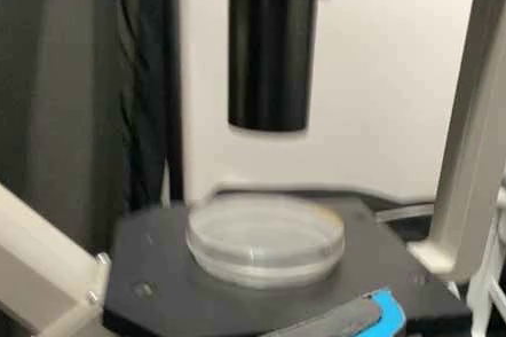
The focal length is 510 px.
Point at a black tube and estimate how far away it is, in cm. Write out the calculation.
Position in the image: (273, 63)
Edges: (229, 54), (310, 54)
Span in pixels = 310 - 229 = 81 px
Actual span ~ 4.2 cm
Distance from the camera = focal length * actual span / span in pixels = 510 * 4.2 / 81 = 26.4 cm
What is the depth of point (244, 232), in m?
0.292
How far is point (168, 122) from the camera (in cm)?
112.0
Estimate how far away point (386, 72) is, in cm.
108.2
